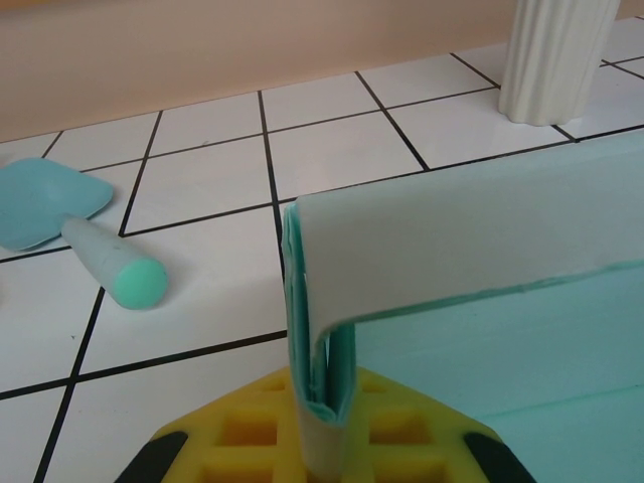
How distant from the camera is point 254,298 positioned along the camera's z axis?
195 mm

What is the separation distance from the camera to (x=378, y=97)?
1.139 feet

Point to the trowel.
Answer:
(75, 226)

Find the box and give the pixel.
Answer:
[483, 242]

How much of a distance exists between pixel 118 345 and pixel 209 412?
137 millimetres

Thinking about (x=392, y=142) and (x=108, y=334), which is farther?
(x=392, y=142)

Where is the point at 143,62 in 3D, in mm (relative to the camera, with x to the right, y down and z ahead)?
(-178, -182, 397)

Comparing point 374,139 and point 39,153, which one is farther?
point 39,153

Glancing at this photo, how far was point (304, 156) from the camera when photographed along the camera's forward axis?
0.289m

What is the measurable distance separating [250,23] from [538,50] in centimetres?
27.0

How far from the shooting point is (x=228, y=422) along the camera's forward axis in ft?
0.223

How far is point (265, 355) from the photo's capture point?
170 millimetres

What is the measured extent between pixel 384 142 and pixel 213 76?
0.226m

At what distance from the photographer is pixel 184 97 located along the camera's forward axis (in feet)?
1.371

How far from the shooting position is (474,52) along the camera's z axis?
39.6 centimetres

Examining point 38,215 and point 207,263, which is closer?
point 207,263

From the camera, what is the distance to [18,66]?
15.10 inches

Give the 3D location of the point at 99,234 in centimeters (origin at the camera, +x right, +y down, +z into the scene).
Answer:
(-11.8, -0.5, 21.1)

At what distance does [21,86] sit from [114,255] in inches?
13.09
